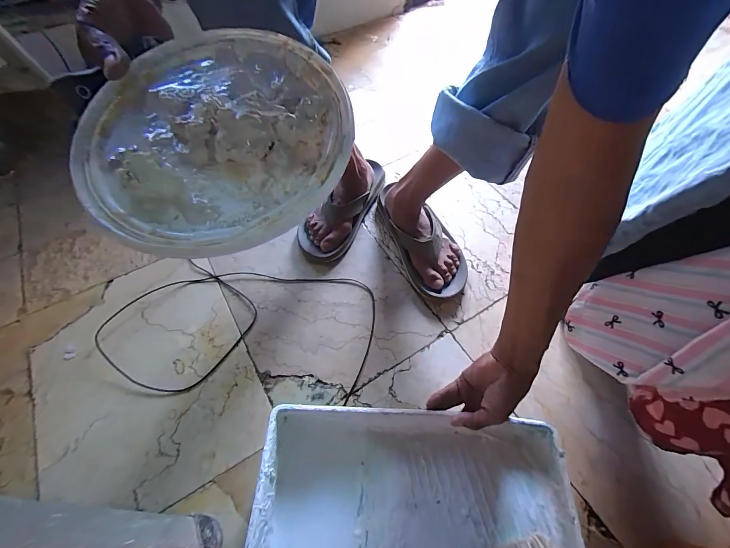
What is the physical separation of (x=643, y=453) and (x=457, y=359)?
0.272 m

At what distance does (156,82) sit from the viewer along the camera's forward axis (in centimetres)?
23.1

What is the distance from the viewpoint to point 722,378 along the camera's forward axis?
0.871ft

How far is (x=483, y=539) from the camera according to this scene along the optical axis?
366mm

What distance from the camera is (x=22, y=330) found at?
55.4 cm

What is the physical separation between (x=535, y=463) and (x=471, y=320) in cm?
22.4

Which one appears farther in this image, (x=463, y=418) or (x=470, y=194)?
(x=470, y=194)

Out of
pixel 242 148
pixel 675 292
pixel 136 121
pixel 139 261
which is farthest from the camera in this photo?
pixel 139 261

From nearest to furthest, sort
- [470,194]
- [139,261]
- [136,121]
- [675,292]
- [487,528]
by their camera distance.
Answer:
[136,121]
[675,292]
[487,528]
[139,261]
[470,194]

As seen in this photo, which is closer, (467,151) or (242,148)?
(242,148)

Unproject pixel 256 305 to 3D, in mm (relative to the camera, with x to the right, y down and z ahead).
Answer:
(-191, 55, 571)

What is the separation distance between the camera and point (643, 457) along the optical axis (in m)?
0.445

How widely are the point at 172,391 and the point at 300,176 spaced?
17.73 inches

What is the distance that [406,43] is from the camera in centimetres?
132.8

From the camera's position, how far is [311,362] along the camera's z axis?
20.47 inches

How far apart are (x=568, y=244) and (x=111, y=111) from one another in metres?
0.351

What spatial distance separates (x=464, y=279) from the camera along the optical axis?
58.4 cm

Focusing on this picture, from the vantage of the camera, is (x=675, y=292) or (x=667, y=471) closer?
(x=675, y=292)

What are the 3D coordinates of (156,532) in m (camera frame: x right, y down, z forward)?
(-0.200, 0.248, 0.309)

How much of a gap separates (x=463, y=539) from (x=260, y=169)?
0.441 metres

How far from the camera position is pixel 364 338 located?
1.760 ft

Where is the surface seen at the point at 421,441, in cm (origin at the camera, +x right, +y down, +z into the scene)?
(7.3, 21.5, 41.4)

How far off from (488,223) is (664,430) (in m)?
0.424
